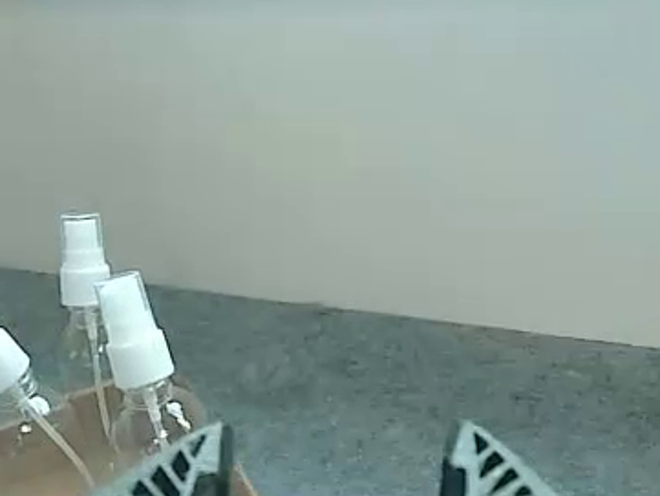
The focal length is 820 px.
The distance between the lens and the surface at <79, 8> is 533 mm.
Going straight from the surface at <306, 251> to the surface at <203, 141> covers 99 mm.
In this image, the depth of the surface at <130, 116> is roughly 557 mm.
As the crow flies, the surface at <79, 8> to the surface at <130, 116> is 74 mm.
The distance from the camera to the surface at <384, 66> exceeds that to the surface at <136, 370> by 166 mm.
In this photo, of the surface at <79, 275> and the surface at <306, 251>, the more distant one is the surface at <306, 251>.
